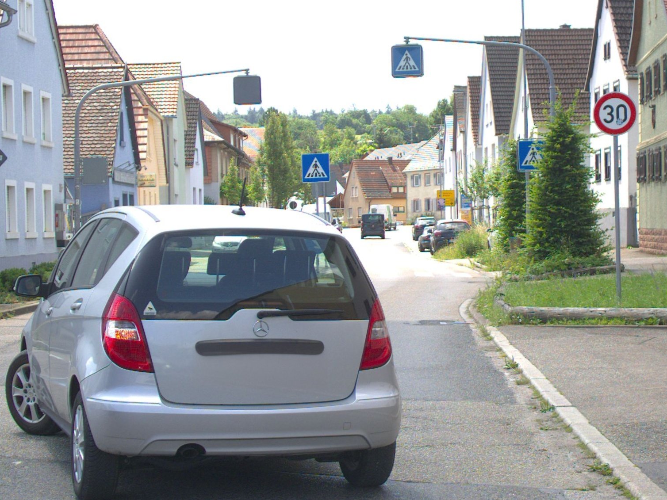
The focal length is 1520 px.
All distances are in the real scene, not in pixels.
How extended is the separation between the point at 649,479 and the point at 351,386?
2082 mm

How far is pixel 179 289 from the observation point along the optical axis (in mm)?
7710

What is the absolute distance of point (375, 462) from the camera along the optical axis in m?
8.30

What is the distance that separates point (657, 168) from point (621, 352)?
1325 inches

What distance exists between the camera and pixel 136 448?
7.61 meters

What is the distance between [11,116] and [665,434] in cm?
2892

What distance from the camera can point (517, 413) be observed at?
39.6 ft

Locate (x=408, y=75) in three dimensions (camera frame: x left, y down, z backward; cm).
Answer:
(-193, -450, -3937)

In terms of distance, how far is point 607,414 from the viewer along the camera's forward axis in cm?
1169

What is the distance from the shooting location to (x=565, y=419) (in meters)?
11.7

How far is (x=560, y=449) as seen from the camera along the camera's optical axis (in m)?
10.3

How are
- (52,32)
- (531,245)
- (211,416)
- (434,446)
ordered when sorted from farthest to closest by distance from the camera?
1. (531,245)
2. (52,32)
3. (434,446)
4. (211,416)

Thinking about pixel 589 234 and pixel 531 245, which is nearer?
pixel 589 234

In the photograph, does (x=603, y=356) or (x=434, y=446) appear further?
(x=603, y=356)

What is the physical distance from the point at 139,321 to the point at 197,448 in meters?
0.71

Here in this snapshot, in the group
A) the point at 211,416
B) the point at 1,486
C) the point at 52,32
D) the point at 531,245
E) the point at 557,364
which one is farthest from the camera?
the point at 531,245

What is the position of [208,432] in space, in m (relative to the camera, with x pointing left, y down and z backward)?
(0.63, 0.91, -7.62)

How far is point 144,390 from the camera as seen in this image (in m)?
7.66

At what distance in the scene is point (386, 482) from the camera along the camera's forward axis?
8.28m

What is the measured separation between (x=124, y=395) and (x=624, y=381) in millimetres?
7261

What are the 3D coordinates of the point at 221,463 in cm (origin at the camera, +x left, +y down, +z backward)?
(57, 109, -776)

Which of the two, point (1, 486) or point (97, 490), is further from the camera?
point (1, 486)

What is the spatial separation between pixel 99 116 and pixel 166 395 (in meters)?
44.9
